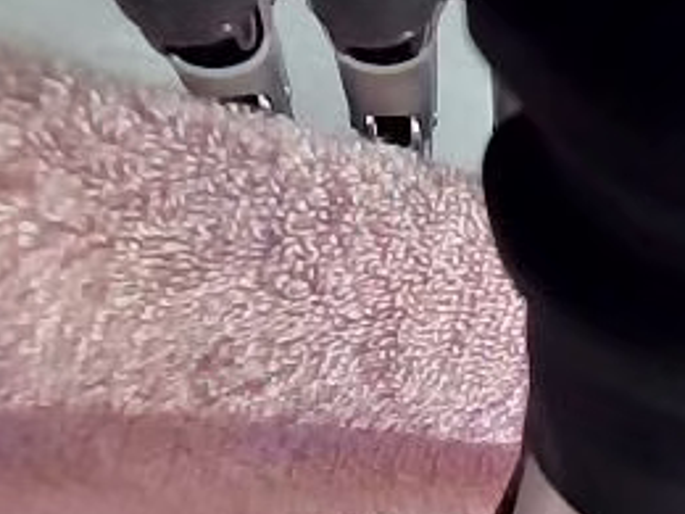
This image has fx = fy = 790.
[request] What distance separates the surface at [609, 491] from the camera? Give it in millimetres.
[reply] 70 millimetres.
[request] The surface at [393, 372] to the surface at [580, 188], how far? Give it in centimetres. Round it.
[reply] 8 centimetres.
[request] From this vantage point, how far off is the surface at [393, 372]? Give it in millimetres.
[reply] 137 millimetres.
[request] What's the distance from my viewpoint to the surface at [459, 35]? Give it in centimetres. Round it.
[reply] 19 centimetres.
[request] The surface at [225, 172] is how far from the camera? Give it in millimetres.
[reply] 136 millimetres.
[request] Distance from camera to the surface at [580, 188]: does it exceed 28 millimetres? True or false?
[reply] True.
